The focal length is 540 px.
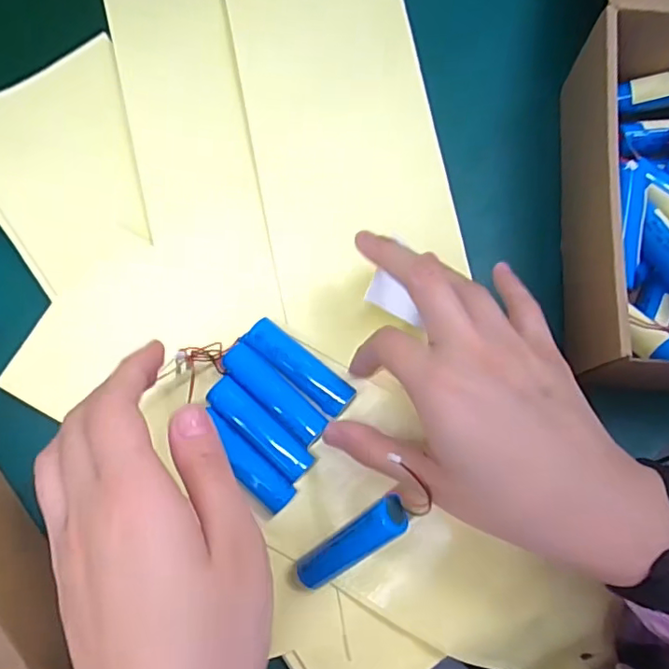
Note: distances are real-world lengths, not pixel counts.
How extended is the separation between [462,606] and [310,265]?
0.206 meters

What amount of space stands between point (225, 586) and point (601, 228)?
0.240m

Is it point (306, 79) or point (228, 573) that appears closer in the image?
point (228, 573)

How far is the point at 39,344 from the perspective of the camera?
303 millimetres

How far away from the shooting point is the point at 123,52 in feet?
1.133

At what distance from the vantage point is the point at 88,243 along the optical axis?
1.048ft

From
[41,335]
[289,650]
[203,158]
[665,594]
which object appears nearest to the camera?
[665,594]

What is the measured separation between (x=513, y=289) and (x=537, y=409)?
0.265 ft

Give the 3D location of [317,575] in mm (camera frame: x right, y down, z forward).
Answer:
(-8, 120, 263)

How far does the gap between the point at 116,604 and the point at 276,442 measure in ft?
0.408

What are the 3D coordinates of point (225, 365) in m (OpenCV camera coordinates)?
(-0.058, 0.017, 0.293)

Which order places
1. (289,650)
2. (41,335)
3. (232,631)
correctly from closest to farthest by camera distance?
(232,631)
(289,650)
(41,335)

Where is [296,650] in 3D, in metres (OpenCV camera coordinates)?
(-0.020, 0.164, 0.272)

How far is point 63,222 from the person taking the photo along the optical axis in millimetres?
323

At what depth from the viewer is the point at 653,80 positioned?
330 mm

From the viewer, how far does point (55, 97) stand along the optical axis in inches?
13.45

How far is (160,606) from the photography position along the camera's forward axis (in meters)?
0.168

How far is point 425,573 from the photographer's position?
0.278 m

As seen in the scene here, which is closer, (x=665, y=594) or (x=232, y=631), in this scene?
(x=232, y=631)

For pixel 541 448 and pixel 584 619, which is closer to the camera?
pixel 541 448

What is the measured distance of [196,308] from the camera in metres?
0.319

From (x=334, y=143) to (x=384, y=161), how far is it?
3.3 cm

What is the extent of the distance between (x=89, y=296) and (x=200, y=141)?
0.113 m
